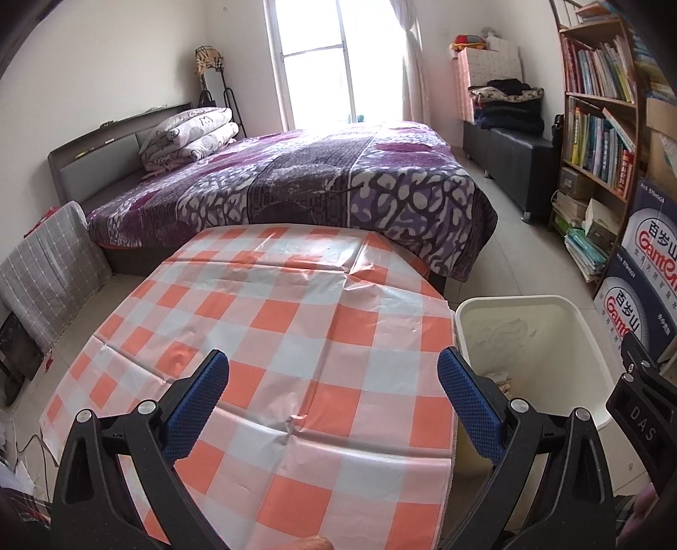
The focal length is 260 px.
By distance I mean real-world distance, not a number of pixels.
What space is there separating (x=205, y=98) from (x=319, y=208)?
2.351 meters

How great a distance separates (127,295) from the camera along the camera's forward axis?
918 millimetres

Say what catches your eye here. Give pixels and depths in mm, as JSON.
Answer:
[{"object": "checked tablecloth", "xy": [271, 339], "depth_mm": 318}]

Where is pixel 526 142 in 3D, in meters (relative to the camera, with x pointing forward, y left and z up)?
(0.804, -0.863, 0.618)

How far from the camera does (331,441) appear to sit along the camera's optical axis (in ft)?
0.683

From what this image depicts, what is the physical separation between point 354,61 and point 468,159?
141.9 cm

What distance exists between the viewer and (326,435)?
214 mm

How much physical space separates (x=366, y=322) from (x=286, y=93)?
8.934 ft

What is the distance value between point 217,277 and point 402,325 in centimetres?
32.3

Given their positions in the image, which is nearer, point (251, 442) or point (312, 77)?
point (251, 442)

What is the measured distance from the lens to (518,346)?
0.355 m

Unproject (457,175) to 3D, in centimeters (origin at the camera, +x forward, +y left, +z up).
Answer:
(49.5, -27.1, 23.0)

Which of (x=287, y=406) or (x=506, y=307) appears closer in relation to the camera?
(x=287, y=406)

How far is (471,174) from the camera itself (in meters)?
1.587

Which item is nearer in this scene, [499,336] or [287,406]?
[287,406]

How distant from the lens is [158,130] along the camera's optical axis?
1.219m

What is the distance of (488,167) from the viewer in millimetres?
1387

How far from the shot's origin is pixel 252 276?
0.420 meters
